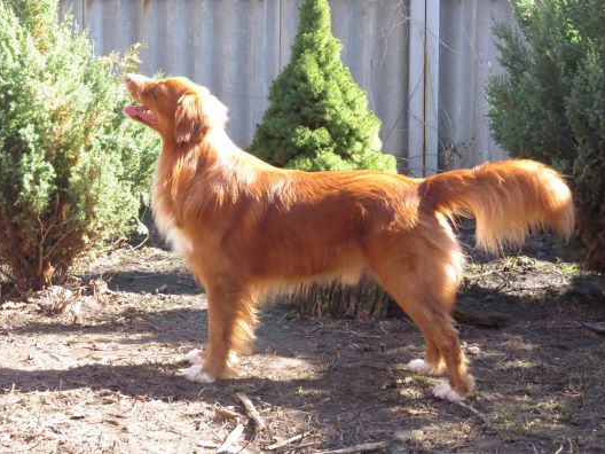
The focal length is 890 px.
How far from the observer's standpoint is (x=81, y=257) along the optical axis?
663 cm

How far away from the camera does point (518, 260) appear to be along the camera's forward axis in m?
7.72

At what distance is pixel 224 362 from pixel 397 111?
16.2 feet

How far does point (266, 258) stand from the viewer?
5.09 meters

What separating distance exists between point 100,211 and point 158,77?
163cm

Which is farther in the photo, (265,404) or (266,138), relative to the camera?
(266,138)

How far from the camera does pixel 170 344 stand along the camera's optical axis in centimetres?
580

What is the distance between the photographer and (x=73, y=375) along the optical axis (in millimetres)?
5096

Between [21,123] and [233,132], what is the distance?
3.52 metres

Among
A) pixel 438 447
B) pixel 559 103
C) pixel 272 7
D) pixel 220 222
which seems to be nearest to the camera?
pixel 438 447

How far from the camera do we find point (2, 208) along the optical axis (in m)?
6.14

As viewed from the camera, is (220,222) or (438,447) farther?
(220,222)

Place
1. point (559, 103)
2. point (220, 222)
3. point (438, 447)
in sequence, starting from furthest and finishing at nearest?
point (559, 103), point (220, 222), point (438, 447)

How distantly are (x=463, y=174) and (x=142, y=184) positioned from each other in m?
2.97

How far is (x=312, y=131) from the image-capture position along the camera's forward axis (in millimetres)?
6566

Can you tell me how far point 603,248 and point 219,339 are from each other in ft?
9.66

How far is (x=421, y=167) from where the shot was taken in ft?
30.4

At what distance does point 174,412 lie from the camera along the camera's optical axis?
4621mm

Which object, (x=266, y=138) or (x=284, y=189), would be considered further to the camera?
(x=266, y=138)

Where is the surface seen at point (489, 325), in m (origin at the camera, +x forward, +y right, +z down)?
(6.26, 1.32, 0.69)

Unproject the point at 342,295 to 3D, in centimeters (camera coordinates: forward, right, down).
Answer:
(643, 29, 49)

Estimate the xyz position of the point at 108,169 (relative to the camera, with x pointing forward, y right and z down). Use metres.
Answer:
(6.27, -1.36, -0.41)

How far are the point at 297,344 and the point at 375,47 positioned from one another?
4.44 m
